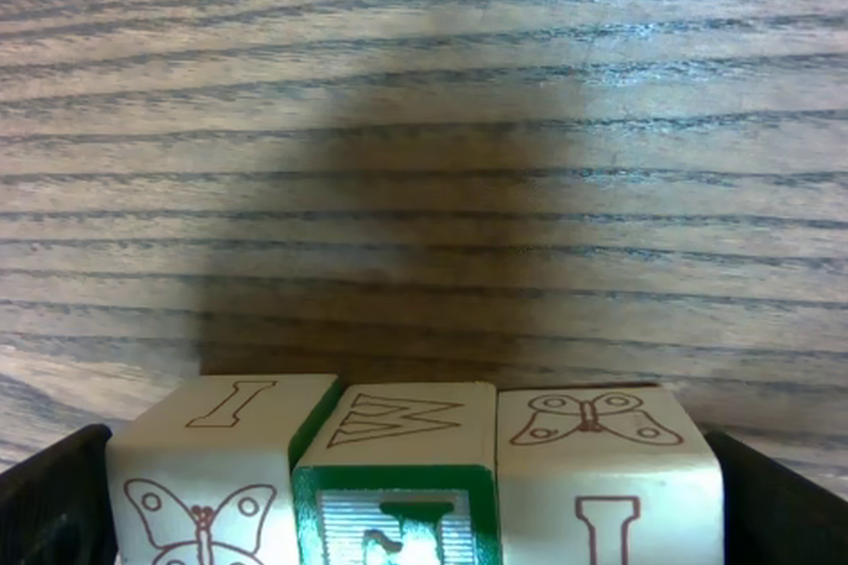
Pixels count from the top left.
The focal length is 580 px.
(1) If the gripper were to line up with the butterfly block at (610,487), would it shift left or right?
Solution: right
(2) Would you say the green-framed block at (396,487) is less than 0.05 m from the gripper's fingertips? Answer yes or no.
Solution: Yes.
